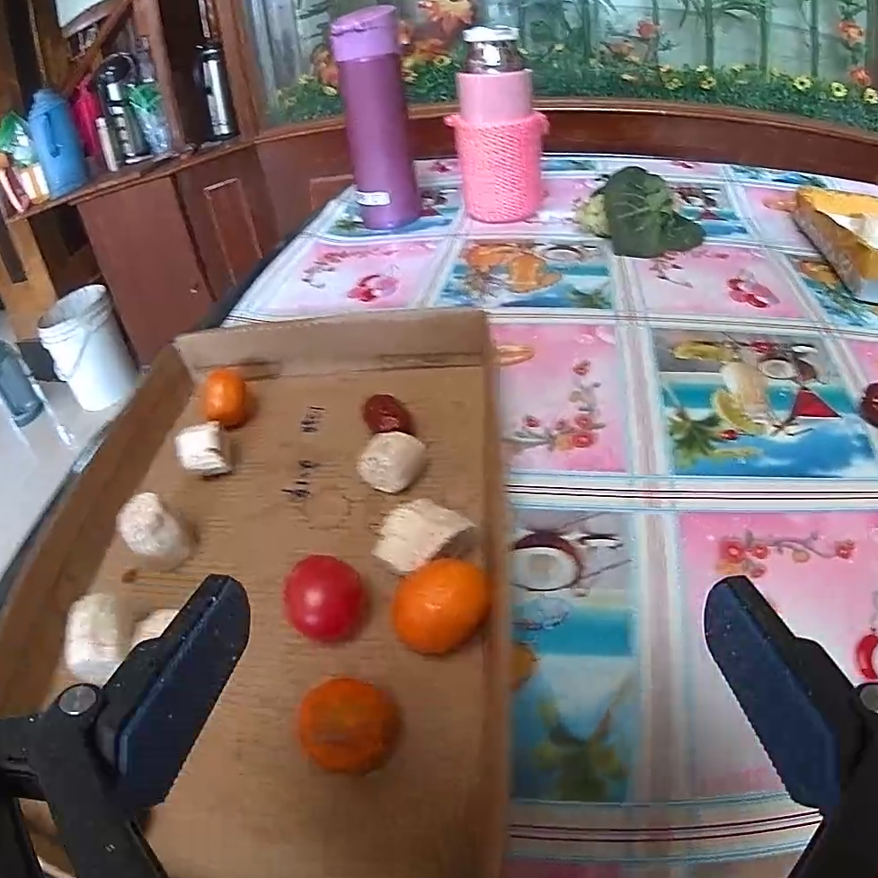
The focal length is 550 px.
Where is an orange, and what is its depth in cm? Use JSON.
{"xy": [443, 601], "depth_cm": 17.3}
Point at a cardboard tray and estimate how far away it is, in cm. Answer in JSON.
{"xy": [378, 869], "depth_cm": 12.8}
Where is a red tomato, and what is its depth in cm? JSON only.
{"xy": [323, 593], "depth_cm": 18.3}
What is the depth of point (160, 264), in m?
1.387
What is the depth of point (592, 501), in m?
0.244
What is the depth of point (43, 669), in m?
0.171
